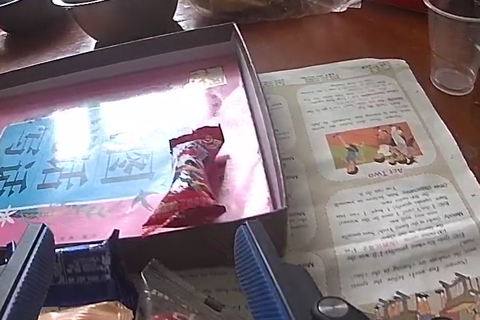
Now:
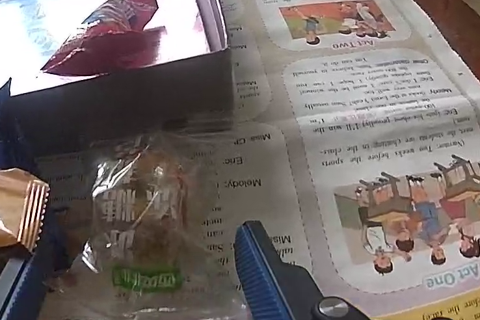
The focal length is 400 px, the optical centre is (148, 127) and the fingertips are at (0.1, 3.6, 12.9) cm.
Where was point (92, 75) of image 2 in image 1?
[183, 227]
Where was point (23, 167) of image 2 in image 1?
[122, 300]
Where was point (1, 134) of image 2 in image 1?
[113, 274]
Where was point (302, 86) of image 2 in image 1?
[341, 216]
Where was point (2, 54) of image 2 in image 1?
[88, 174]
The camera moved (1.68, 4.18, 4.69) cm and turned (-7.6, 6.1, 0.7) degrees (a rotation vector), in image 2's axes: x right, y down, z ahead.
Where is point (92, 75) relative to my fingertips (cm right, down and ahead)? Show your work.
In image 1: (183, 227)
Lens distortion: small
Without the rotation = (183, 227) rotated by (7.6, -6.1, -0.7) degrees = (141, 172)
Shift in y = 172 - 75 = 97 px
Pixels from centre = 172 - 127 = 45 px
Depth = (focal length × move down - pixels from centre × move ahead) / shift = (400 × 4.18 - 45 × 4.69) / 97 = (1672 - 211.05) / 97 = 1460.95 / 97 = 15.1 cm
Right of the camera = (x - centre x) × depth / focal length = (92 - 148) × 15.1 / 400 = -2.1 cm
Down from the camera = (y - centre y) × depth / focal length = (75 - 127) × 15.1 / 400 = -2.0 cm
Offset = (right, down, depth) - fingertips = (-2.1, -2.0, 15.1) - (0.1, 3.6, 12.9) = (-2.2, -5.6, 2.2) cm
Is that point where the fingertips would close? no
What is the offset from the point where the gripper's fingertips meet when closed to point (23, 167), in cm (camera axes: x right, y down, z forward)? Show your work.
In image 1: (122, 300)
Lens distortion: too large to triangulate
Depth by eye ≈ 13.6 cm
Right of the camera ≈ -4.4 cm
Down from the camera ≈ 1.4 cm
Offset = (right, down, depth) - fingertips = (-4.4, 1.4, 13.6) - (0.1, 3.6, 12.9) = (-4.5, -2.2, 0.7) cm
Is that point where the fingertips would close? no
